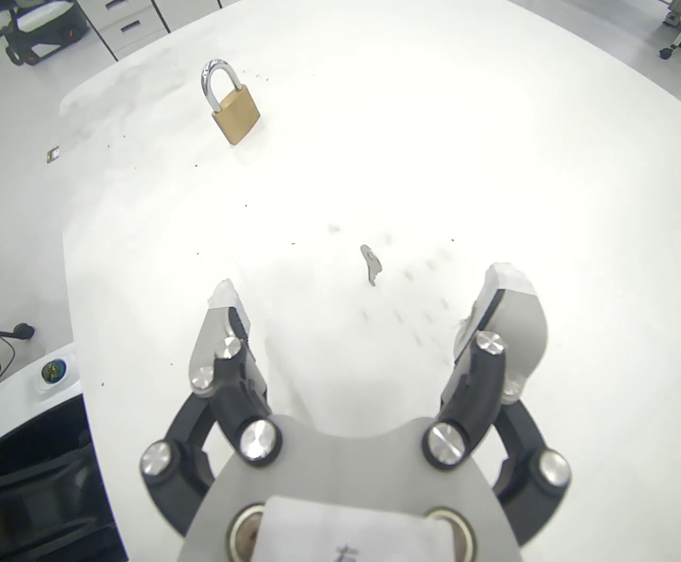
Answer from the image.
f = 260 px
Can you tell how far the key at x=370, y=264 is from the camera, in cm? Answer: Maybe 17 cm.
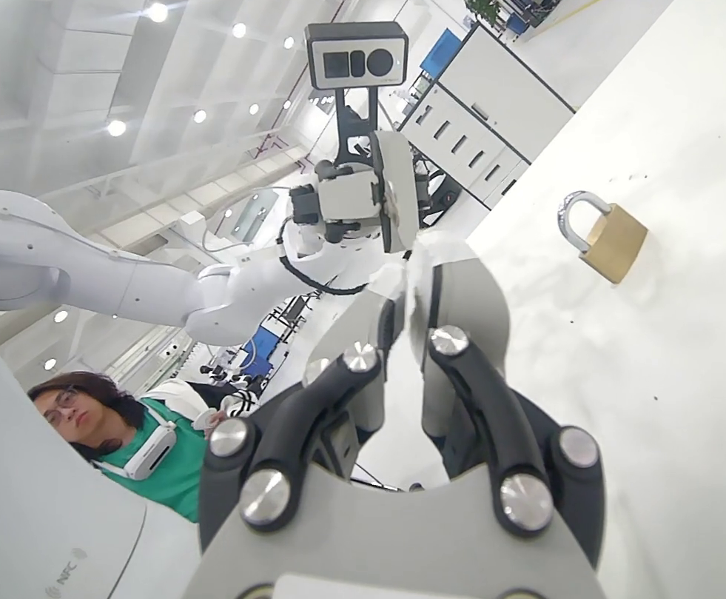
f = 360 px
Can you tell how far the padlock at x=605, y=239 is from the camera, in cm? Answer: Maybe 22 cm.
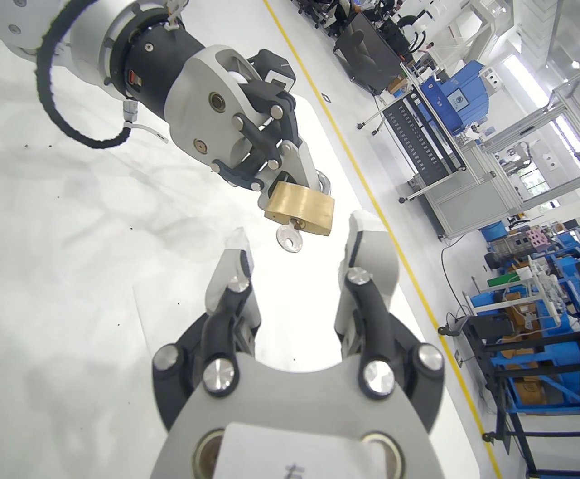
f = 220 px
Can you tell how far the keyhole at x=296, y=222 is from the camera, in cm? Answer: Maybe 15 cm.
